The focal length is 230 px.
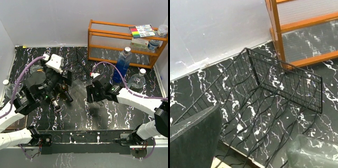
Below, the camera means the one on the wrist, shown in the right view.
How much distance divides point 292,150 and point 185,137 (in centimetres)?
43.1

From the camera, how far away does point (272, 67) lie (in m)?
0.687

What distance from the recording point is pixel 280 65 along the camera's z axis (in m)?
0.682

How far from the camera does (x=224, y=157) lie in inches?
18.03

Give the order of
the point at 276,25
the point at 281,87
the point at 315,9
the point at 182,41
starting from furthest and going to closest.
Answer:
the point at 182,41
the point at 281,87
the point at 315,9
the point at 276,25

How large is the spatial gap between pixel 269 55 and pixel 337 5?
255 millimetres

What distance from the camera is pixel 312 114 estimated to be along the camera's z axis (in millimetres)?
559

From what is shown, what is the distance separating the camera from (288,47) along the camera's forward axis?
0.726 m

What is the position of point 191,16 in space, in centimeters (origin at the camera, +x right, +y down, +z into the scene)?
(-16.5, -18.4, 65.4)

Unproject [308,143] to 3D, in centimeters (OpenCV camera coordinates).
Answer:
(12.6, 13.7, 51.0)

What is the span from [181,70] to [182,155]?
67.4cm

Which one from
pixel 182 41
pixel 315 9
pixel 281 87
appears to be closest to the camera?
pixel 315 9

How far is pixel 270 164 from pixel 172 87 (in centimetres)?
38.3

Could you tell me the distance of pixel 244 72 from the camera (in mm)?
699

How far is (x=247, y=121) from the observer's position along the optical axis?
0.589 m

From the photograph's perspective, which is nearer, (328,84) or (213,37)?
(328,84)

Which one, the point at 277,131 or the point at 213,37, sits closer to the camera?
the point at 277,131

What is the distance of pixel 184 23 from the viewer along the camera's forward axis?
26.00 inches

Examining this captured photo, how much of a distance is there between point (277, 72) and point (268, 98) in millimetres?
92

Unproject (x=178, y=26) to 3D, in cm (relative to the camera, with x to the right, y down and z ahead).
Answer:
(-20.1, -15.8, 66.0)

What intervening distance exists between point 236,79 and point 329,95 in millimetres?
274

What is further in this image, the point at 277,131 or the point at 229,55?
the point at 229,55

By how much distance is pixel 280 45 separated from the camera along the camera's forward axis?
57.5 centimetres
